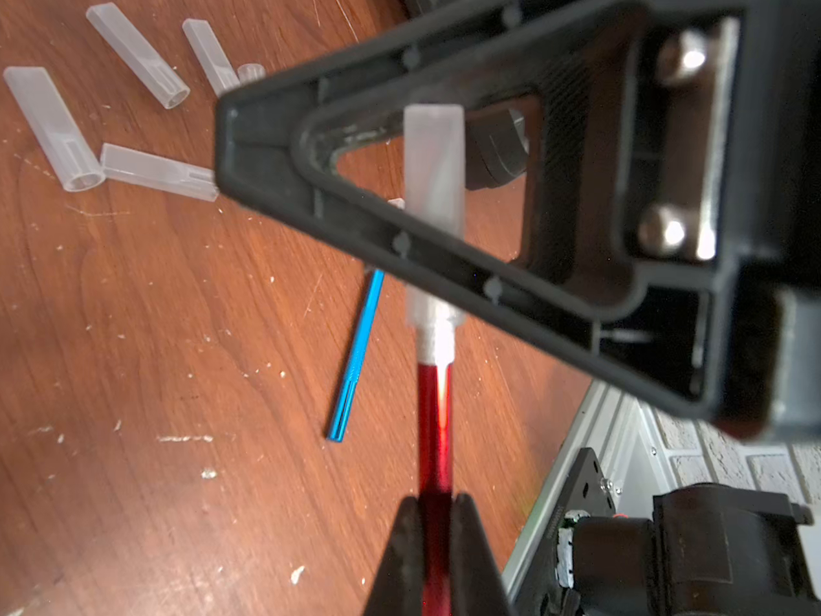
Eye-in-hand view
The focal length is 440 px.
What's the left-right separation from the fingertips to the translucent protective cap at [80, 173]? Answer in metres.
Something like 0.124 m left.

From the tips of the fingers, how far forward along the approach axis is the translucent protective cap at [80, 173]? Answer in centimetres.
8.5 cm along the approach axis.

